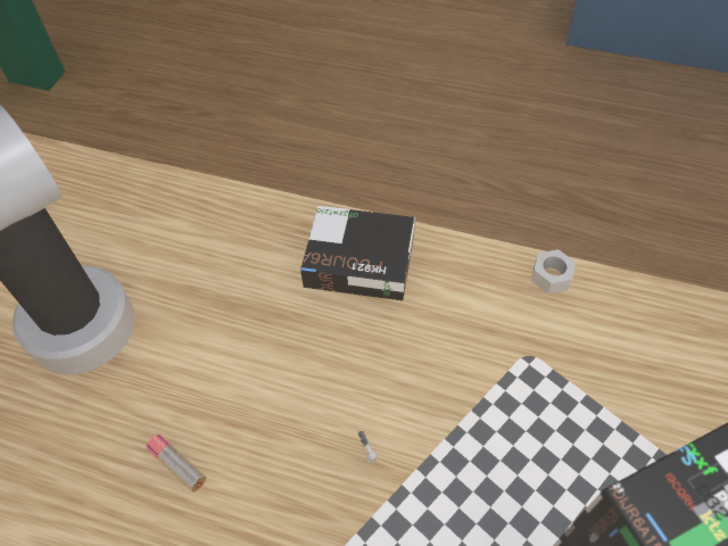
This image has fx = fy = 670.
Taking the battery seen at (x=176, y=463) as the reference, how far behind it is the nut seen at (x=557, y=264) in depth in centimetres? Round it. Spell it out. -> ten centimetres
Camera distance of the box seen at (x=358, y=253) in centimetres? Round it. Spell it out. -> fifty-seven centimetres
Depth reading at the point at (x=425, y=408) in centimetres? Round it. Spell it out. -> fifty-two centimetres
what is distance of the point at (x=347, y=270) to the camera
I need it in centimetres. Round it. Spell it out. -> fifty-six centimetres
Estimate how far the battery seen at (x=176, y=463) lies from the nut seen at (x=557, y=264) in the physical scene. I need it in centimetres. Round it. Spell it out. -> thirty-five centimetres
Of the point at (x=416, y=208) and the point at (x=390, y=276), which lies nearer to the camera? -> the point at (x=390, y=276)
farther from camera: the point at (x=306, y=286) or the point at (x=333, y=540)? -> the point at (x=306, y=286)
Distance between the box seen at (x=358, y=253) and the point at (x=347, y=270) please
I need it in centimetres. Round it. Spell it out. -> two centimetres
